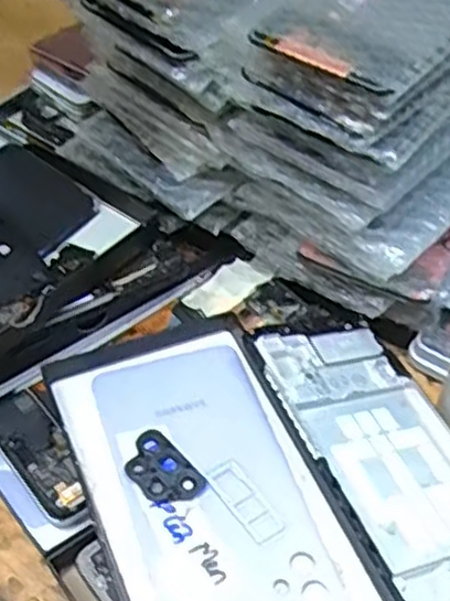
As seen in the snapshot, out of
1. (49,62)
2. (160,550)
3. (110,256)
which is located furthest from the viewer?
(49,62)

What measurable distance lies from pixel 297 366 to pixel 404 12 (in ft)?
0.501

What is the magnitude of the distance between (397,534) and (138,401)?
127 mm

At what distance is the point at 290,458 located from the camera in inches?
13.28

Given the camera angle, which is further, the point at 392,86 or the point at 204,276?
the point at 204,276

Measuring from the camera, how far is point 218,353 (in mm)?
376

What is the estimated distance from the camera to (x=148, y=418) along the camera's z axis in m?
0.345

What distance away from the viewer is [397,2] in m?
0.339

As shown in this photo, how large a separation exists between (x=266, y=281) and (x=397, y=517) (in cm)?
14.7

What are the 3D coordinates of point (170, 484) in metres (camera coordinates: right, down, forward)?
(-0.023, 0.078, 0.323)

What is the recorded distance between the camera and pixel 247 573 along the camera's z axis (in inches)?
11.76

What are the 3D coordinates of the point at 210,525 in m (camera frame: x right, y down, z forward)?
(-0.006, 0.092, 0.312)

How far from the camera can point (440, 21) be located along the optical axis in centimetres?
33.1

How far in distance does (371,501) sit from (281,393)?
0.200 ft

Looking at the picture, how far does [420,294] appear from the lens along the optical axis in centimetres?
36.3

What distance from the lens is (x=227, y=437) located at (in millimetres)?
342

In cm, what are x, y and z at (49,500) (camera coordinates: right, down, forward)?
(-7.7, 8.7, 33.3)

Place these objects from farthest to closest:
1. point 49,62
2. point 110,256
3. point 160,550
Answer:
1. point 49,62
2. point 110,256
3. point 160,550

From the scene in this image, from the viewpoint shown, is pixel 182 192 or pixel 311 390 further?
pixel 182 192

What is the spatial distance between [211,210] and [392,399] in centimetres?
13.6

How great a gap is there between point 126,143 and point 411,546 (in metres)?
0.245

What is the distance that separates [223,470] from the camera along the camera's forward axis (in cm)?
32.9

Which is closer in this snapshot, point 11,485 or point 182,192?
point 11,485
